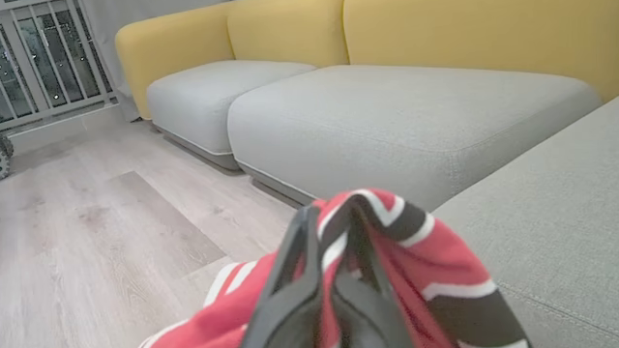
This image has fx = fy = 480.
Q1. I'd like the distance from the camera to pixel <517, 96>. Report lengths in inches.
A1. 40.6 inches

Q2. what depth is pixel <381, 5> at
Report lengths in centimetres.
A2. 177.1 centimetres

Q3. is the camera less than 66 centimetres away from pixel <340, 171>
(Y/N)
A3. N

